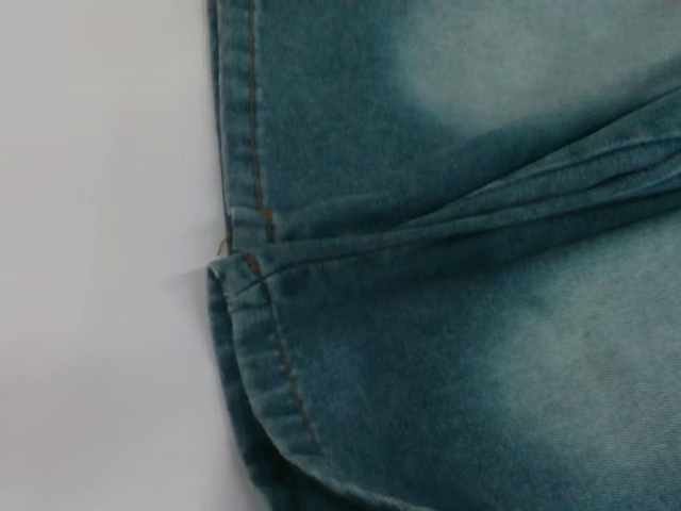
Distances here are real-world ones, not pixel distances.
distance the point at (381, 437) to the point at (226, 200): 11.7 centimetres
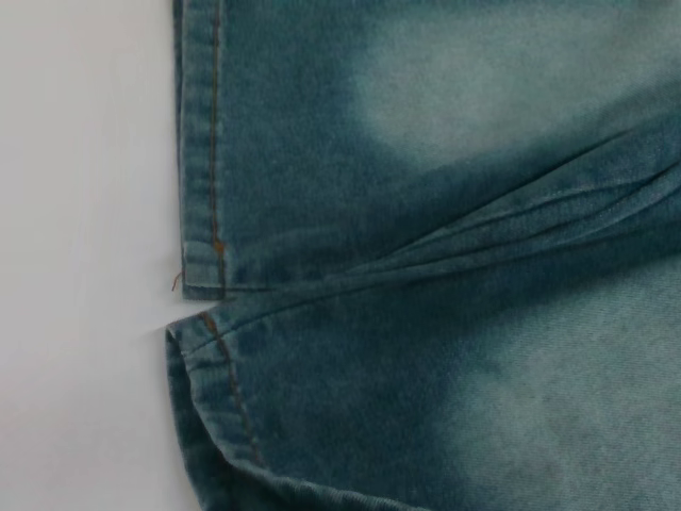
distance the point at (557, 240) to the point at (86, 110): 21.6 centimetres
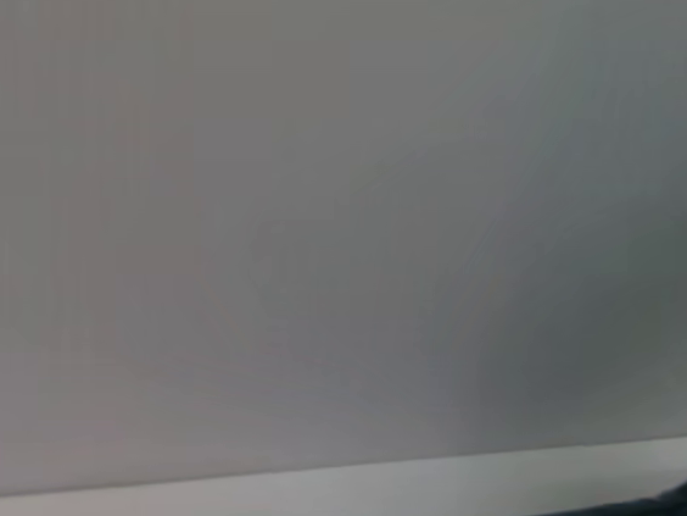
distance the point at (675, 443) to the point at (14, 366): 38.1 centimetres
